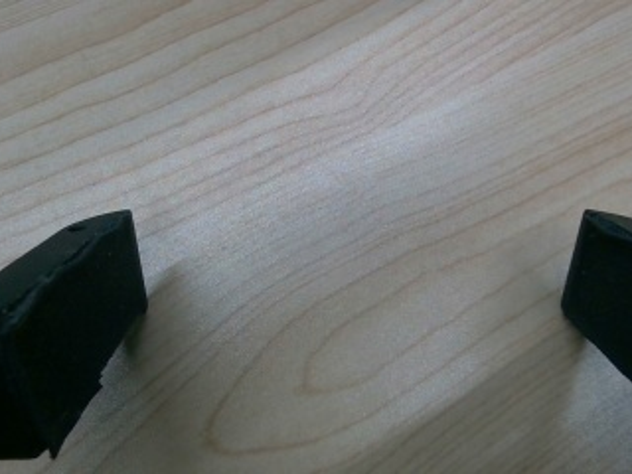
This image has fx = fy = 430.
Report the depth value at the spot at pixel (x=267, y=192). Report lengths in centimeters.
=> 10.8
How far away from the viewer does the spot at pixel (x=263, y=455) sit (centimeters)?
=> 8.7
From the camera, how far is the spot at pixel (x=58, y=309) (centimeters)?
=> 6.1
